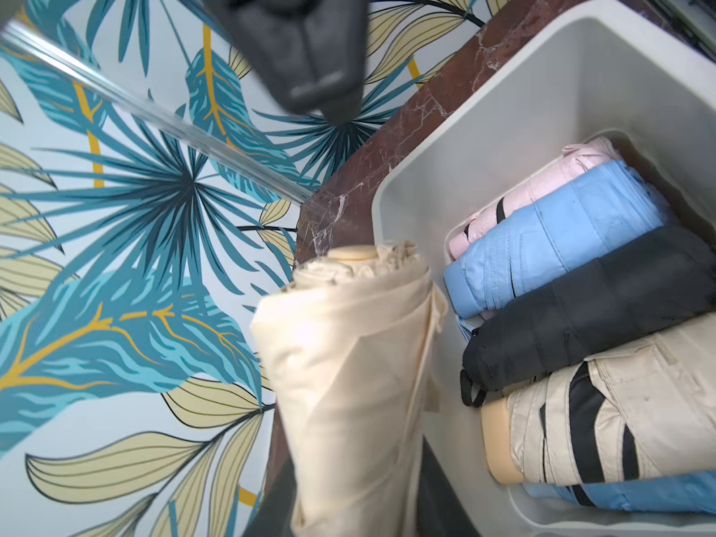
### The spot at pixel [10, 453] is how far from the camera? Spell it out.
forty centimetres

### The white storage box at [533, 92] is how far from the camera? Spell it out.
twenty-four centimetres

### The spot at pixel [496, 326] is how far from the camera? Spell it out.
twenty-three centimetres

